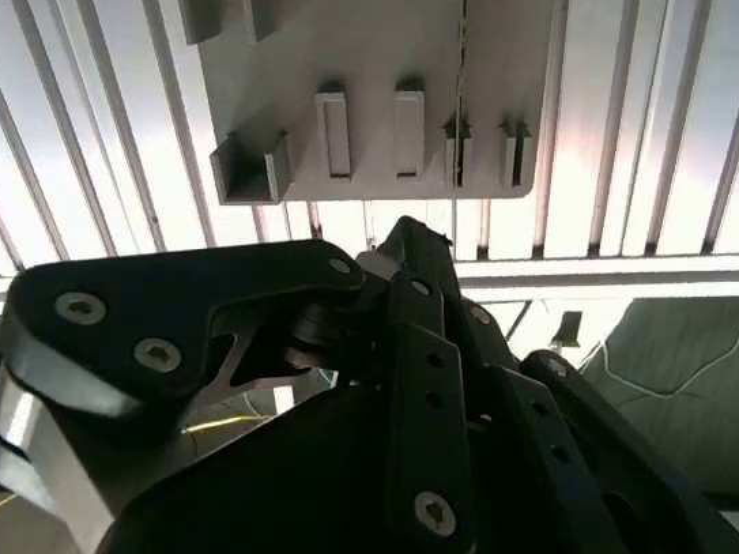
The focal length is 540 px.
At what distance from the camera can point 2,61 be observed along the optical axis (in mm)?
342

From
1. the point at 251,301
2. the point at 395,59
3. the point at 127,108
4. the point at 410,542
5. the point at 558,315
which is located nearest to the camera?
the point at 410,542

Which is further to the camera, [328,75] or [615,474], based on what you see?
[328,75]

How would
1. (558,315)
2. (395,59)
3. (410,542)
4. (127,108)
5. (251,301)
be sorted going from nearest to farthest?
(410,542) < (251,301) < (395,59) < (127,108) < (558,315)

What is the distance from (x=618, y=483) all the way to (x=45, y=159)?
1.327 ft

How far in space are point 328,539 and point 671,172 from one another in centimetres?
36.8

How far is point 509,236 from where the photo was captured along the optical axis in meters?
0.383

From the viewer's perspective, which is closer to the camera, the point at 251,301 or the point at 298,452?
the point at 298,452

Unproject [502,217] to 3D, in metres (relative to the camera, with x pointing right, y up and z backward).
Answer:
(0.093, 0.042, -0.376)

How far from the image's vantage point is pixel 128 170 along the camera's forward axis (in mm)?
375

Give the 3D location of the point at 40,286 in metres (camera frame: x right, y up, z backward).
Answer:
(-0.046, -0.001, -0.075)

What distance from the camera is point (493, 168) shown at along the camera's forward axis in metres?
0.348

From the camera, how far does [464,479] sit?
0.073 metres

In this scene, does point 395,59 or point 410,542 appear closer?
point 410,542

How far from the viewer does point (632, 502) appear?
9.7 cm

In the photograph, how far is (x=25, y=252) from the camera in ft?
1.366

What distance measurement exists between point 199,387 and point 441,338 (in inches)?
1.85

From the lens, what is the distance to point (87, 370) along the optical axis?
68 millimetres

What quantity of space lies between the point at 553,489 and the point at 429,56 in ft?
0.949

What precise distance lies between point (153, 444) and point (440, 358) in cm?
4.9

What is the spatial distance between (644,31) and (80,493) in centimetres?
35.4

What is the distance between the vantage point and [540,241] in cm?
38.9

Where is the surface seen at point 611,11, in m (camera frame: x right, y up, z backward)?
(0.139, 0.152, -0.304)
